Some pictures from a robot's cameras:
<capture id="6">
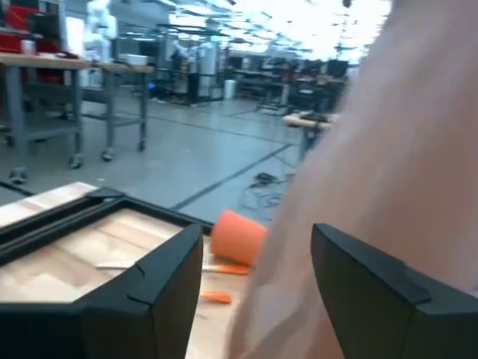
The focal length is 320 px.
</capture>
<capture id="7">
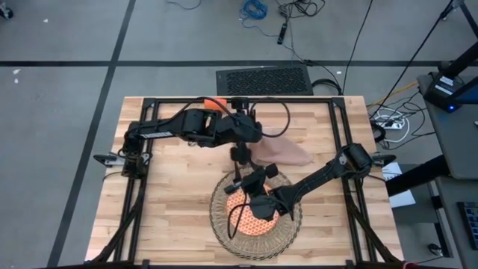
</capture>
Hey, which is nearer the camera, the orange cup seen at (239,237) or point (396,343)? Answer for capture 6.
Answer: point (396,343)
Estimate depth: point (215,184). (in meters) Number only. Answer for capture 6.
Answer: 3.11
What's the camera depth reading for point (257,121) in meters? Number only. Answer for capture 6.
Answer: 5.96
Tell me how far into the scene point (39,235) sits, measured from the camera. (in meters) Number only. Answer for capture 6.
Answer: 0.50
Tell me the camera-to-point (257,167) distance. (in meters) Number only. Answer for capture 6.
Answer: 3.81
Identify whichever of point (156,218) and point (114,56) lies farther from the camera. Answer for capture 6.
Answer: point (114,56)
